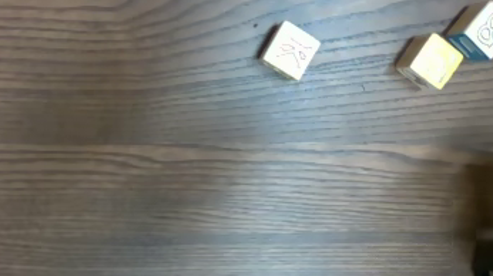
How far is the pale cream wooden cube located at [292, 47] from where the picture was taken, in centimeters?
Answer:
roughly 31.4 cm
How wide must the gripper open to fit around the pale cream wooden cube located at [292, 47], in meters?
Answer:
roughly 0.030 m
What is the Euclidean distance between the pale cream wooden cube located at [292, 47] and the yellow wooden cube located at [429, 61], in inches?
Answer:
roughly 3.9 in
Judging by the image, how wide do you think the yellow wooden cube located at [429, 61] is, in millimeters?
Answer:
roughly 37 mm
